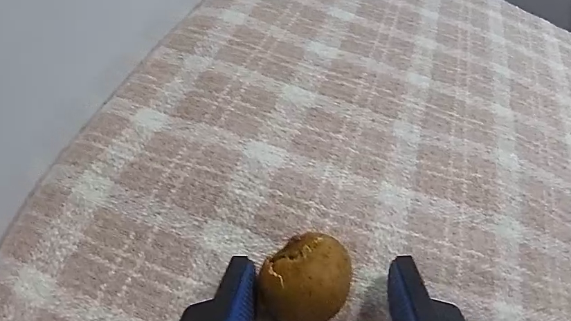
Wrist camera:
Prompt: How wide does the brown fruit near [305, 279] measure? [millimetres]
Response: 27 millimetres

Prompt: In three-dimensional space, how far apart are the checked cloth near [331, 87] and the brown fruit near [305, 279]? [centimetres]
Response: 10.5 centimetres

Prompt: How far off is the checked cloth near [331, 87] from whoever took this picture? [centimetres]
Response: 18.8 centimetres

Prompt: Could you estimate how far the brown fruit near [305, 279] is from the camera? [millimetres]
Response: 104 millimetres

